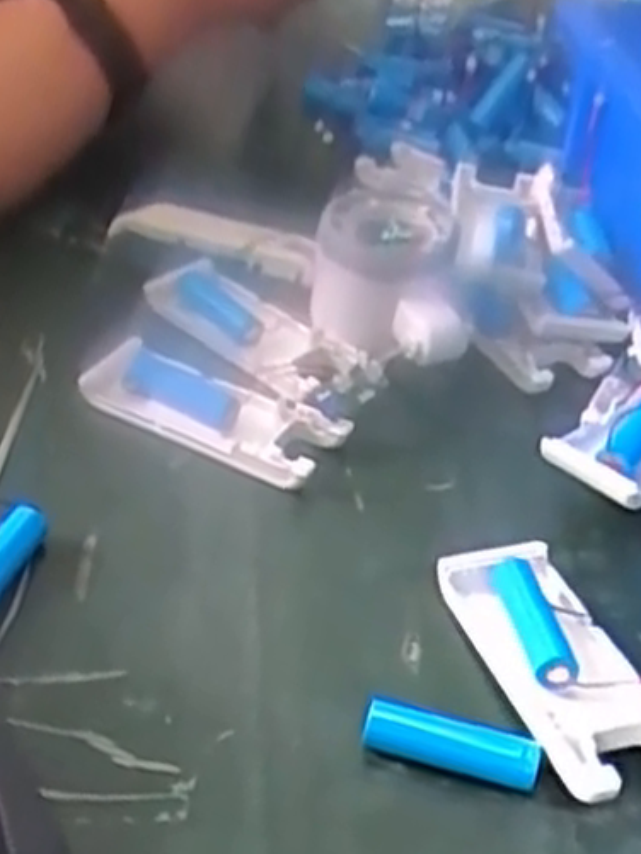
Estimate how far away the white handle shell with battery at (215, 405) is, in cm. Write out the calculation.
Edges: (79, 377), (314, 469)
Actual size ≈ 10.1 cm
Apparent size = √((314 - 79)² + (469 - 377)²) = 252 px
Focal length ≈ 1240 px
Depth = focal length × actual size / apparent size = 1240 × 10.1 / 252 = 49.7 cm
